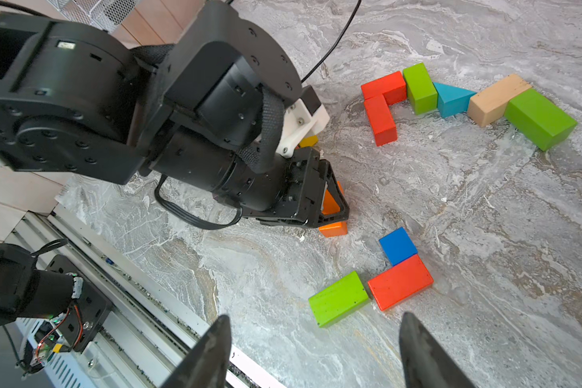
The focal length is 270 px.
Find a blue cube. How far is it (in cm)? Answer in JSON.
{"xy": [400, 249], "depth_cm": 28.4}
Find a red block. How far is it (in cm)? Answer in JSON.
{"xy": [389, 85], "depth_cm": 38.5}
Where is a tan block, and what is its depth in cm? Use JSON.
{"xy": [487, 105], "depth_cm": 32.1}
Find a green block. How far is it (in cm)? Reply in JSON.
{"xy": [543, 122], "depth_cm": 29.1}
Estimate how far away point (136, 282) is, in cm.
42.5
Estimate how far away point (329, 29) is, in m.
0.532
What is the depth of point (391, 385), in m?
0.261
